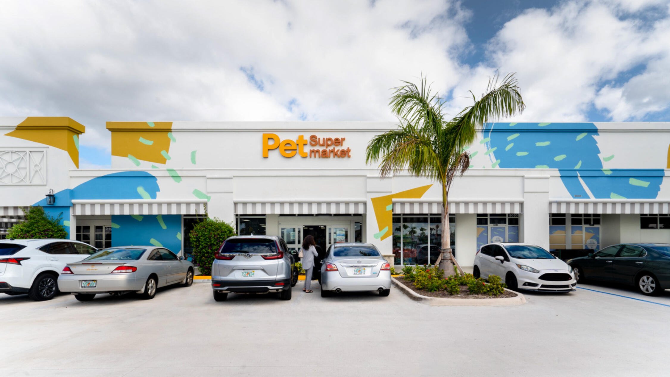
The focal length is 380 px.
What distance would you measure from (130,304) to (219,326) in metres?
3.67

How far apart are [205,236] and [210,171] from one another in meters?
3.17

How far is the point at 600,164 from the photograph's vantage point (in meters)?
17.3

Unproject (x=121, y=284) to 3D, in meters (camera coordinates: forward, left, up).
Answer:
(8.86, 5.03, -2.27)

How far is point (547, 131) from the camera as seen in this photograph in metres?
17.3

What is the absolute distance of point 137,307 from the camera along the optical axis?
8.82 m

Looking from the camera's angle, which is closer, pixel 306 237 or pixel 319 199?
pixel 306 237

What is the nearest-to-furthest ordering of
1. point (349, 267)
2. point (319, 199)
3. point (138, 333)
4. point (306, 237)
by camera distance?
point (138, 333)
point (349, 267)
point (306, 237)
point (319, 199)

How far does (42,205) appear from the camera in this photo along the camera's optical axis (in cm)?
1506

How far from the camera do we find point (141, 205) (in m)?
15.3

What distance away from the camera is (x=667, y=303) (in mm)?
9125

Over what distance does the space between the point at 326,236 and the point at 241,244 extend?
7.88 metres

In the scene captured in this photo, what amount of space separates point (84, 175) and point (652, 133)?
25022 millimetres

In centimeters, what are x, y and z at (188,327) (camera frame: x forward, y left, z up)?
(693, 270, -256)

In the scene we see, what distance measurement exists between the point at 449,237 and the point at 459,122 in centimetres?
334

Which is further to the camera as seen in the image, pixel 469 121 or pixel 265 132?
pixel 265 132

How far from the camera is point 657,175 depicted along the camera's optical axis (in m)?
15.8

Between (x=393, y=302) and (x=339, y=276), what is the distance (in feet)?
4.86

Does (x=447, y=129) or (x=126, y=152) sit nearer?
(x=447, y=129)

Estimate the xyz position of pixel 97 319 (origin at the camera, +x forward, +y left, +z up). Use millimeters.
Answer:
(7656, 4839, -2670)

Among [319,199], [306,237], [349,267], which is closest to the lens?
[349,267]

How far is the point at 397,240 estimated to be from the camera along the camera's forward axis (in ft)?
54.1

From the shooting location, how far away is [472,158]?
1722 centimetres
